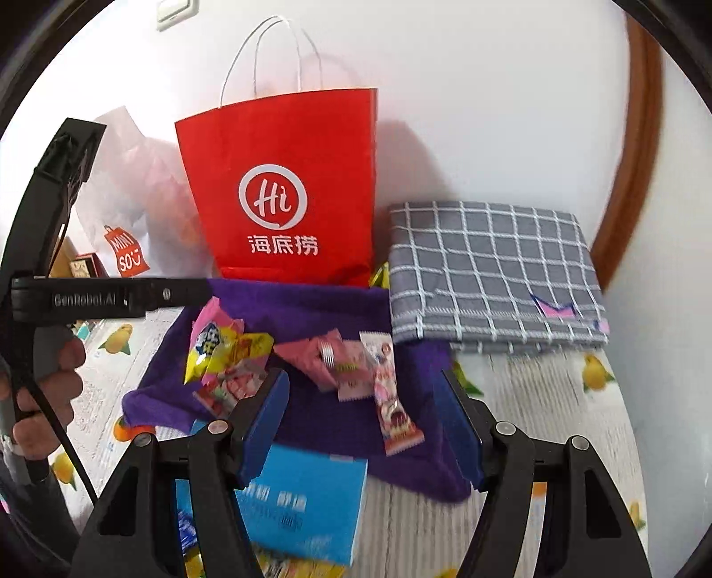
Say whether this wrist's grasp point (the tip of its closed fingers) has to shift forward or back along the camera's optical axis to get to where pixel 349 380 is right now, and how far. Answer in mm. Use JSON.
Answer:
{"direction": "forward", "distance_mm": 126}

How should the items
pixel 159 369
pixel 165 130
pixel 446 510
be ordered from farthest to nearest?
pixel 165 130 > pixel 159 369 > pixel 446 510

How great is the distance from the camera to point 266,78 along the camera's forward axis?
0.279 metres

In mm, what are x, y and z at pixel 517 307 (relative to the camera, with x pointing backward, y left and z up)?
(-303, -195, -6)

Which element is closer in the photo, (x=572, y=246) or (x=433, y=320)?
(x=433, y=320)

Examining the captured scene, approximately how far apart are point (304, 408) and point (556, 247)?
429 millimetres

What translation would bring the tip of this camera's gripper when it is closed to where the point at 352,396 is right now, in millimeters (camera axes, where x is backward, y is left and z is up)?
(-140, 11, -60)

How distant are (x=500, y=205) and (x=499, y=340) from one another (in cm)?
23.1

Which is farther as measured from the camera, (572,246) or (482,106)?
(572,246)

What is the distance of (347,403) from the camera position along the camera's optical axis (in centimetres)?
26.8

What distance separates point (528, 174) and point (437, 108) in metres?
0.184

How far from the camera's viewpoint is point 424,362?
0.906 ft

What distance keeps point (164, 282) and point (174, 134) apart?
40.5cm

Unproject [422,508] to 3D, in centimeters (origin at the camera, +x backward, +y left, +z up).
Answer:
(-19.2, -5.5, -18.7)

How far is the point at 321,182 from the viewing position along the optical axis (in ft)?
0.880

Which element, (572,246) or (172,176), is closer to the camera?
(172,176)

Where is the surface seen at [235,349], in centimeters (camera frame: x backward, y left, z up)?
(-25.6, 12.8, -4.8)

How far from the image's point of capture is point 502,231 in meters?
0.370

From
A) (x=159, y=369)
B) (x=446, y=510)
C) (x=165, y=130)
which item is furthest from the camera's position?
(x=165, y=130)

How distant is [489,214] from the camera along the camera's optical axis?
37.7 centimetres

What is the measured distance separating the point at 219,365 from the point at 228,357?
13mm

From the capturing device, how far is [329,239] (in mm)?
320

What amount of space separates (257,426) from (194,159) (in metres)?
0.312

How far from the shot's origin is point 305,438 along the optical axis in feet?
0.793

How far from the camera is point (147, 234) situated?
28.2 cm

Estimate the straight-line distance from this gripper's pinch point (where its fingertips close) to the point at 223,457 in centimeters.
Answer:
7.9

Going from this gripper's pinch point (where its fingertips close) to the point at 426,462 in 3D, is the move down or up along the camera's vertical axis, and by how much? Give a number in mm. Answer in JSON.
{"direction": "down", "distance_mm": 96}
